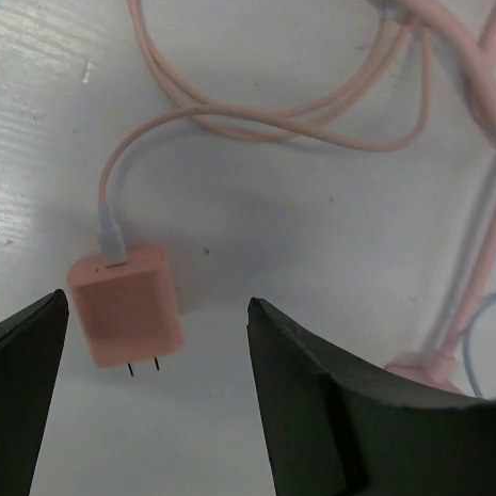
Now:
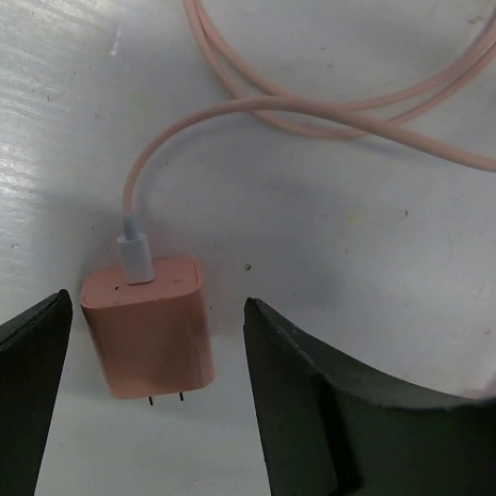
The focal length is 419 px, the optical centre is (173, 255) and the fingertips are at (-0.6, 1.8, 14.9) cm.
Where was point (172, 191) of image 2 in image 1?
[138, 189]
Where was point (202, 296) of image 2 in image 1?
[167, 270]
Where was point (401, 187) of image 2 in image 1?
[325, 178]
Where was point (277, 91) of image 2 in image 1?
[215, 104]
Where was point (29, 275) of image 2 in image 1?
[23, 268]
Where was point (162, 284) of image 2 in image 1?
[134, 264]
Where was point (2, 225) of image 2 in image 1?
out of view
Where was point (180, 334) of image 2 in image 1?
[152, 303]
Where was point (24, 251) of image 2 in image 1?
[17, 246]
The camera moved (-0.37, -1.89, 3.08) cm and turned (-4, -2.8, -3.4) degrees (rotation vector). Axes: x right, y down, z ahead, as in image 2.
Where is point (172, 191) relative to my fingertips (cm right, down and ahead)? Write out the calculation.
Match in image 1: (138, 189)
Lens distortion: small
Corrected for the turn = (138, 189) rotated by (4, 2.8, 3.4) degrees = (163, 157)
Parallax in y = 157 - 191 = -34 px
Pixels from centre = 157 - 255 = -98 px
Depth = (focal length * move down - pixels from centre * move ahead) / parallax = (419 * (-1.89) - (-98) * 3.08) / (-34) = (-791.91 - (-301.84)) / (-34) = -490.07 / (-34) = 14.4 cm
Right of the camera = (x - centre x) * depth / focal length = (172 - 173) * 14.4 / 419 = 0.0 cm
Down from the camera = (y - centre y) * depth / focal length = (191 - 255) * 14.4 / 419 = -2.2 cm
Offset = (right, down, depth) - fingertips = (0.0, -2.2, 14.4) - (-0.6, 1.8, 14.9) = (0.6, -4.0, -0.5) cm
Between the fingers? no
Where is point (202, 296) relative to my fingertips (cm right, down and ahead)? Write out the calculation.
Match in image 1: (167, 270)
Lens distortion: small
Corrected for the turn = (167, 270) rotated by (4, 2.8, 3.4) degrees = (187, 241)
Parallax in y = 241 - 296 = -55 px
Pixels from centre = 241 - 255 = -14 px
Depth = (focal length * move down - pixels from centre * move ahead) / parallax = (419 * (-1.89) - (-14) * 3.08) / (-55) = (-791.91 - (-43.12)) / (-55) = -748.79 / (-55) = 13.6 cm
Right of the camera = (x - centre x) * depth / focal length = (202 - 173) * 13.6 / 419 = 0.9 cm
Down from the camera = (y - centre y) * depth / focal length = (296 - 255) * 13.6 / 419 = 1.3 cm
Offset = (right, down, depth) - fingertips = (0.9, 1.3, 13.6) - (-0.6, 1.8, 14.9) = (1.5, -0.5, -1.3) cm
Between the fingers? maybe
